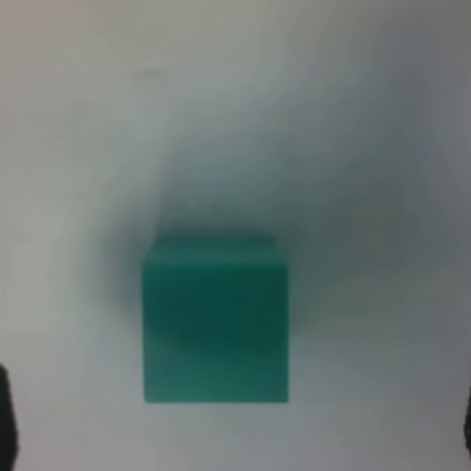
tool tip to the small matte teal cube located at <215, 325> along axis: 3.1 cm.
